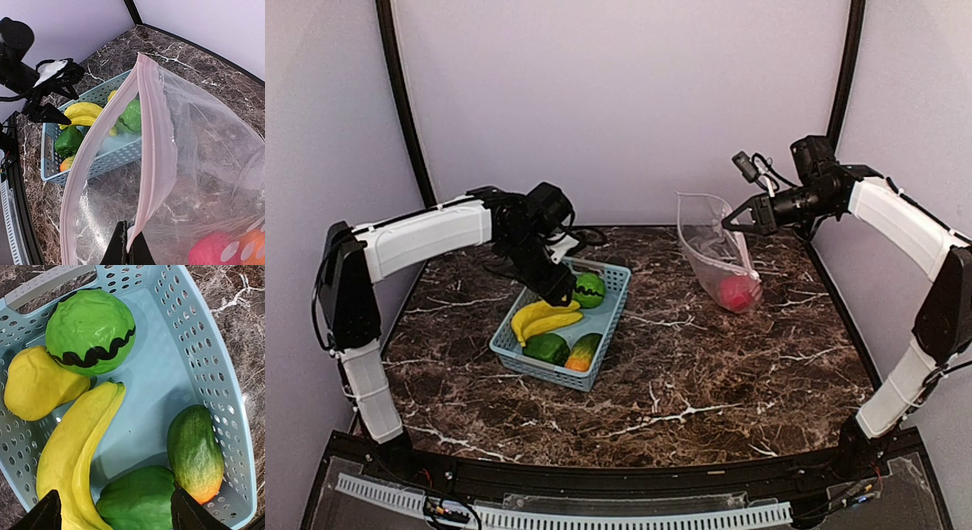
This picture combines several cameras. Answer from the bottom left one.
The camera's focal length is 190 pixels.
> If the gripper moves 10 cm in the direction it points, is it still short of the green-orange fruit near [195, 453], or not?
Nope
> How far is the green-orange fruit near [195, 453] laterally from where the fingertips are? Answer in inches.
3.0 in to the right
